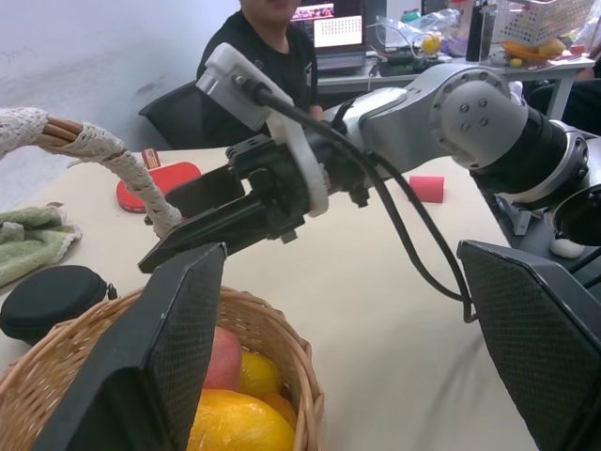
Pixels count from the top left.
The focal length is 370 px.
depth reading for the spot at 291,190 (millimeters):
218
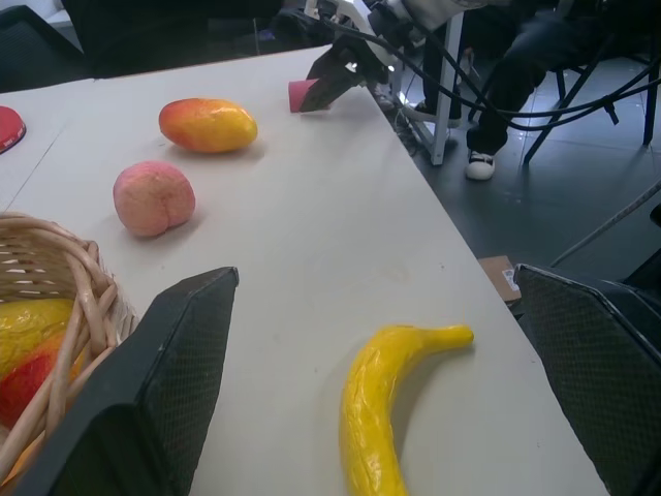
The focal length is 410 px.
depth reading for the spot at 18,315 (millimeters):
206
